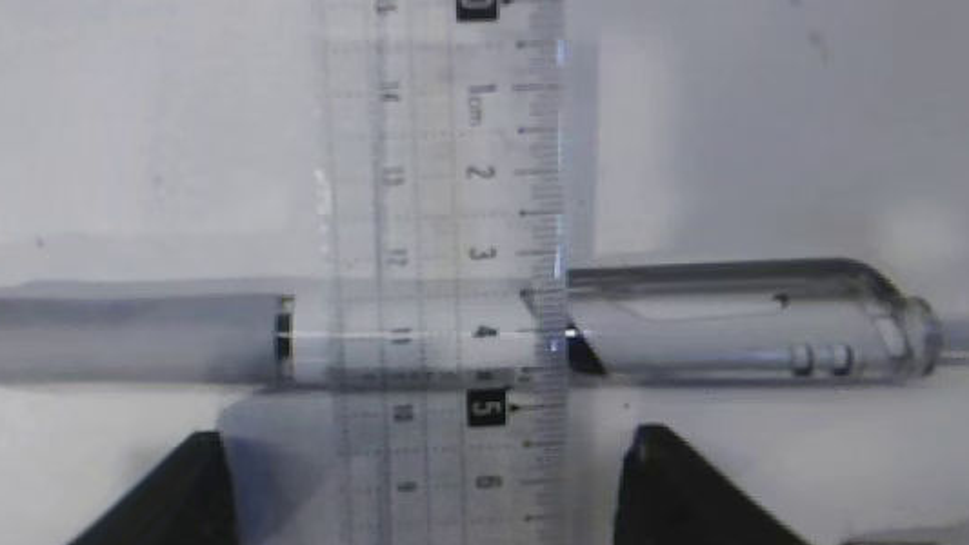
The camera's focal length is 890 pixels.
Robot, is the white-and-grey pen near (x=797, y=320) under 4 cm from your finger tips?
no
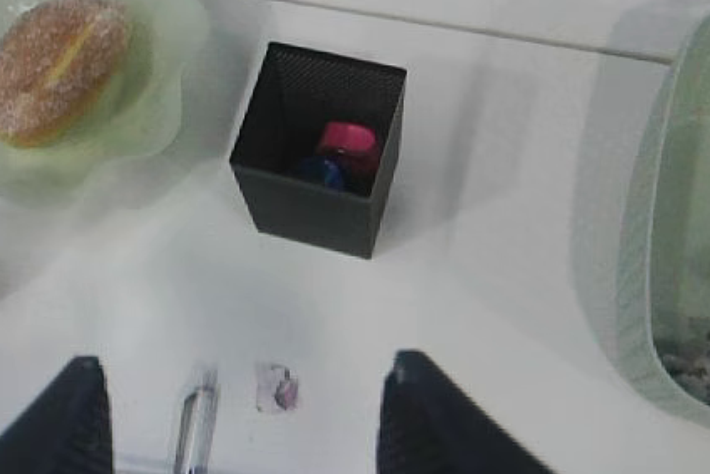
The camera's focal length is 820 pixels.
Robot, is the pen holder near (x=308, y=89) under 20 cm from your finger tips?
no
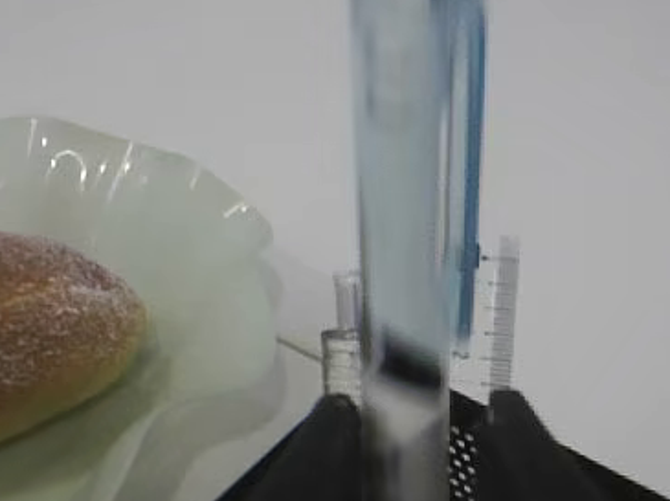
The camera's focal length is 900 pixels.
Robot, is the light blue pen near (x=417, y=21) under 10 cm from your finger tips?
yes
